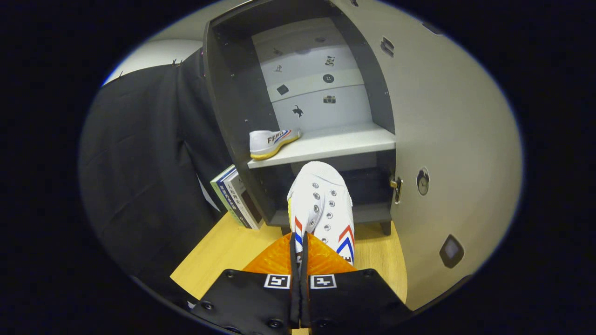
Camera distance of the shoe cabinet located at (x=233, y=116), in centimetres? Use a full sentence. The shoe cabinet located at (x=233, y=116) is at a depth of 29.8 cm.
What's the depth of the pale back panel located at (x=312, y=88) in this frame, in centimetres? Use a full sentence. In camera coordinates, the pale back panel located at (x=312, y=88) has a depth of 44.2 cm.
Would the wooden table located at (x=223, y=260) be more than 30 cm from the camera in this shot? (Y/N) Y.
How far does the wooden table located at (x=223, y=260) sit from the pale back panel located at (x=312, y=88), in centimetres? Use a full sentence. The pale back panel located at (x=312, y=88) and the wooden table located at (x=223, y=260) sit about 72.3 cm from each other.
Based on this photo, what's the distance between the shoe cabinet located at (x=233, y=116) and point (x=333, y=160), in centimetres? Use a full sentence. Taking depth into account, the shoe cabinet located at (x=233, y=116) and point (x=333, y=160) are 38.1 cm apart.
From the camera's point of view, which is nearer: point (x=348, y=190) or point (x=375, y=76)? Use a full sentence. Comparing point (x=348, y=190) with point (x=375, y=76), the nearer to the camera is point (x=375, y=76).
